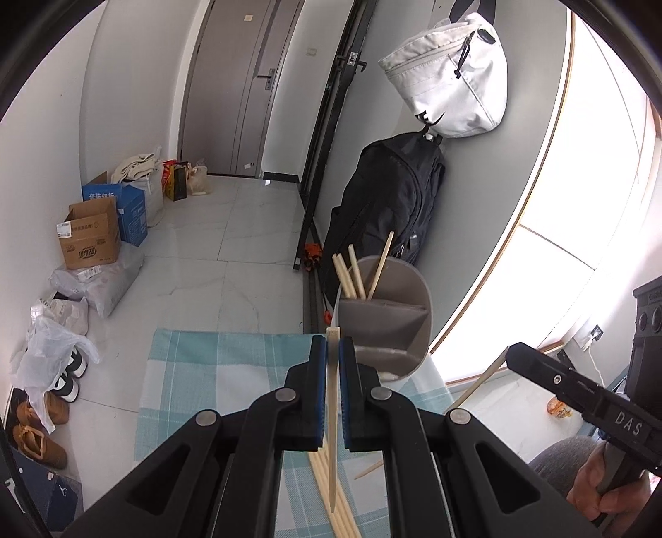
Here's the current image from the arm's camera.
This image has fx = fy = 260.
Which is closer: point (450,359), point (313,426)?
point (313,426)
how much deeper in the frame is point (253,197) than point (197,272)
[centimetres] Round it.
81 cm
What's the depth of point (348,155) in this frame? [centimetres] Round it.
108 cm
